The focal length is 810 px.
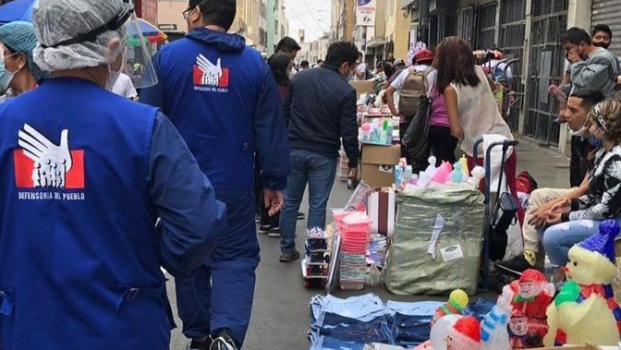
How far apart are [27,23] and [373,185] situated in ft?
17.2

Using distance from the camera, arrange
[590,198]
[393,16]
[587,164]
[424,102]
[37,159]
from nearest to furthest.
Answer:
[37,159], [590,198], [587,164], [424,102], [393,16]

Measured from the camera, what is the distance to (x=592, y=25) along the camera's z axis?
1384 cm

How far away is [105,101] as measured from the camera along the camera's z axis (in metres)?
2.21

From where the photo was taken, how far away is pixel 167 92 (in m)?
4.56

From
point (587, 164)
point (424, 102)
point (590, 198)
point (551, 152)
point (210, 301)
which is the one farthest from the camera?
point (551, 152)

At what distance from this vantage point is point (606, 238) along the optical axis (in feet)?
15.5

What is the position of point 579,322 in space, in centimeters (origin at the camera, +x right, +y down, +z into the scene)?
(123, 68, 375)

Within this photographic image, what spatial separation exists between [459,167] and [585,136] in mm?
986

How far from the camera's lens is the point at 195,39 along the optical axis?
4.54 m

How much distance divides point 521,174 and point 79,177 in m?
6.04

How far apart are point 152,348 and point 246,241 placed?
2290 millimetres

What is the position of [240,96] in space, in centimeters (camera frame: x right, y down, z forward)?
(-39, -44, 453)

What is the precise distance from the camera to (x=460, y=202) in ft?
20.0

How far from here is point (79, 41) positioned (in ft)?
7.42

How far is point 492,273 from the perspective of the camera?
21.1 feet

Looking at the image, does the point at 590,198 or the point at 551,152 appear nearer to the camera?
the point at 590,198

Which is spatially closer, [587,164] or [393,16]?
[587,164]

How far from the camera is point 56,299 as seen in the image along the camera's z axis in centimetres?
217

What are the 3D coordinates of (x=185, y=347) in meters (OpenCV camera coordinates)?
(-0.78, 1.08, 4.97)

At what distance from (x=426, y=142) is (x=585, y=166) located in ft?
5.78

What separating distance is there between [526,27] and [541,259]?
1216 cm

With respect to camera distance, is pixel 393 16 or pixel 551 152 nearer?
pixel 551 152
